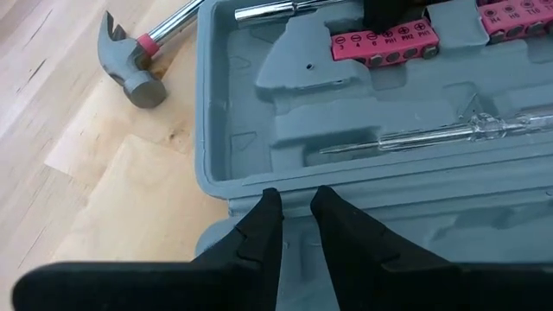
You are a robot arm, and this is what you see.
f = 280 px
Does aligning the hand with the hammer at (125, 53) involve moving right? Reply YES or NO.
NO
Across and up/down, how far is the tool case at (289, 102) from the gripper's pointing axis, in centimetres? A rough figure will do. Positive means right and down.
(-1, -3)
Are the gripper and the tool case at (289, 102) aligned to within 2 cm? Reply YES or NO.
NO
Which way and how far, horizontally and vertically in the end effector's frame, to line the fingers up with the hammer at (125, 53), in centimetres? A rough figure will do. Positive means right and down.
(-10, -6)
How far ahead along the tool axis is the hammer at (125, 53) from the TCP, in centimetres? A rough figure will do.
7
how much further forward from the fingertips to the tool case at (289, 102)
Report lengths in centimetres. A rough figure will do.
4
